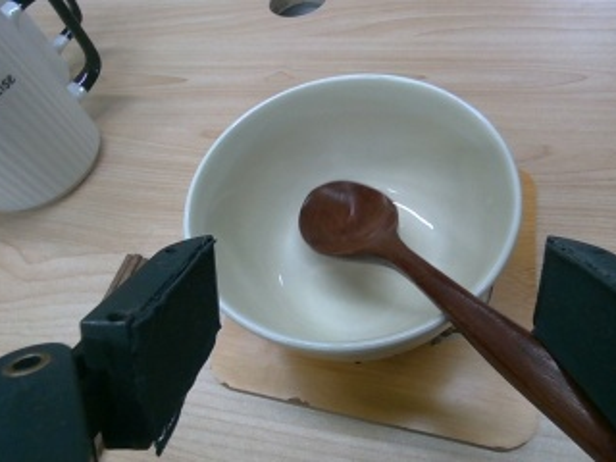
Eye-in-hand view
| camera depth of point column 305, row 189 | 8 inches |
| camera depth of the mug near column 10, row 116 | 9 inches |
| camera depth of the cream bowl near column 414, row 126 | 7 inches |
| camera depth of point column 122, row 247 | 10 inches |
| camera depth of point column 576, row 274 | 3 inches |
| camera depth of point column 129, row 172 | 11 inches |
